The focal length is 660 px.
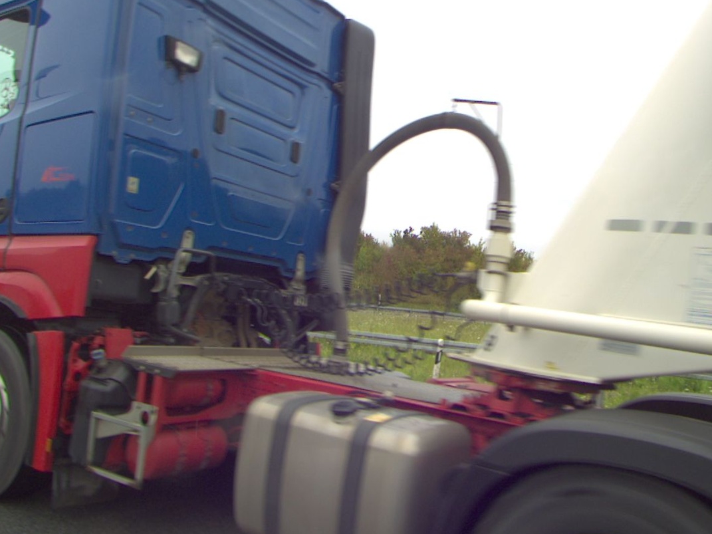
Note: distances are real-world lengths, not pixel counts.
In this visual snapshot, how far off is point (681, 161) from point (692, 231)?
437 millimetres

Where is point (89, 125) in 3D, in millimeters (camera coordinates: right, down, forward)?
(-1483, -755, 3845)

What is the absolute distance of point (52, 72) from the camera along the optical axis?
161 inches

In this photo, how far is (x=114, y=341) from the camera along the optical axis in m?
3.69

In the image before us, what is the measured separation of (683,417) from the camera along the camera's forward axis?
3446mm

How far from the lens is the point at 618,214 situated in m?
2.94

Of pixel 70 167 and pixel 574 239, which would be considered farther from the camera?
pixel 70 167

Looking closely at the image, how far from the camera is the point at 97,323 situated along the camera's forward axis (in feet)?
11.9

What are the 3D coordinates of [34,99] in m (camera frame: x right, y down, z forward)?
(-1.97, -0.99, 4.27)

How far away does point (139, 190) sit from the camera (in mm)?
3561

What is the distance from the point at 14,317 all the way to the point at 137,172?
4.89ft

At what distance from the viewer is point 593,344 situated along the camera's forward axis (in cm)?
293

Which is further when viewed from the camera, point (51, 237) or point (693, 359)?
point (51, 237)

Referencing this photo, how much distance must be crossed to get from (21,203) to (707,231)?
3.80 m

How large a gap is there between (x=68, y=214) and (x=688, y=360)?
3.33 meters

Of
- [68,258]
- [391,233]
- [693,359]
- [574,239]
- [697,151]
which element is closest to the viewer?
[693,359]

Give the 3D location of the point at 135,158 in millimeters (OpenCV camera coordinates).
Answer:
(-1154, -545, 3594)

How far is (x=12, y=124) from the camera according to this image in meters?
4.52

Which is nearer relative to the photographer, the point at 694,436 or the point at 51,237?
the point at 694,436

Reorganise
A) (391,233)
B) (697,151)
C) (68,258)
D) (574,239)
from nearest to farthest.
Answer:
(697,151) → (574,239) → (68,258) → (391,233)

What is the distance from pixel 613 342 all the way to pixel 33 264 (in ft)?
10.8

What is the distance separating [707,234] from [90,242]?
3206mm

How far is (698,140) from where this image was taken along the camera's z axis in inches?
112
